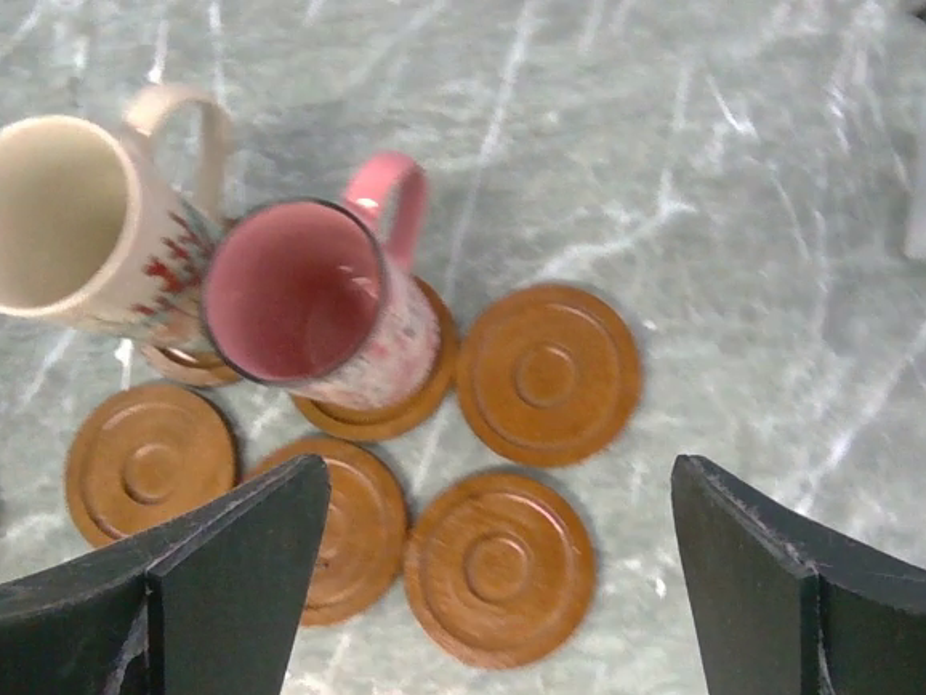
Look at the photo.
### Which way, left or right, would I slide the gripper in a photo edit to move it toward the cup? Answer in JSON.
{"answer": "left"}

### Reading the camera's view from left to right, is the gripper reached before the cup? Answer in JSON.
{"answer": "no"}

